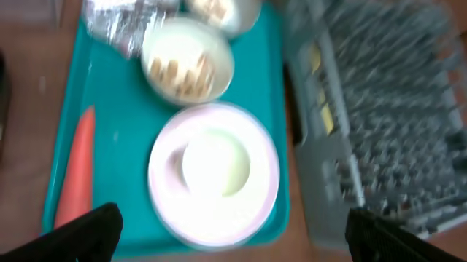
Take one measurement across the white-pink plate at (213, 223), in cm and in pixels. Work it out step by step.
True span ≈ 18.6 cm
Edge pixels: (148, 176), (279, 176)
Span in pixels = 279 - 148 = 131 px
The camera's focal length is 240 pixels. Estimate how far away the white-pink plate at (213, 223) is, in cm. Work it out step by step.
Depth = focal length × true span / span in pixels = 240 × 18.6 / 131 = 34.1 cm
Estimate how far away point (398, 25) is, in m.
0.61
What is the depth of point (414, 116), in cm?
56.4
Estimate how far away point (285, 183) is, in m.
0.36
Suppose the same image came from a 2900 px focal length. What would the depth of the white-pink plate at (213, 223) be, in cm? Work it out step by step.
Depth = focal length × true span / span in pixels = 2900 × 18.6 / 131 = 411.8 cm
